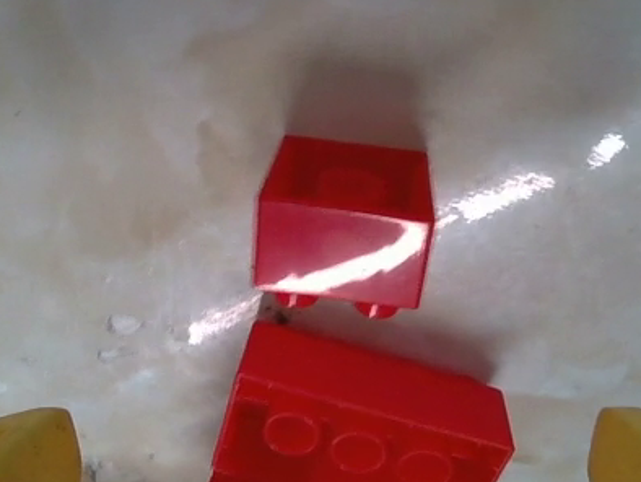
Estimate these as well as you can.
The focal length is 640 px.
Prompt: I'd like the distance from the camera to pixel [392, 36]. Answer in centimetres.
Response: 12.5 cm

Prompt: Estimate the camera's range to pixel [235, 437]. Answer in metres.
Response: 0.154 m

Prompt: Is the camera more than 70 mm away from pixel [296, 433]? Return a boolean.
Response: true

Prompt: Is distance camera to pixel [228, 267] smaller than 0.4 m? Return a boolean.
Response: true

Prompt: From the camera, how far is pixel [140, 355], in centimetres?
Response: 17.2 cm

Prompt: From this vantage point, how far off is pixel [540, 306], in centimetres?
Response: 15.3 cm

